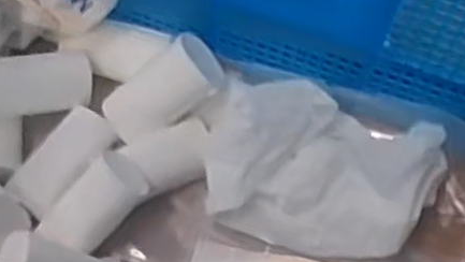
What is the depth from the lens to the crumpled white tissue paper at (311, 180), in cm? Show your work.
Edge pixels: (205, 168), (446, 168)
Physical span across the view ≈ 25.6 cm
Apparent span = 446 − 205 = 241 px
Focal length ≈ 780 px
Depth = focal length × physical span / apparent span = 780 × 25.6 / 241 = 82.9 cm
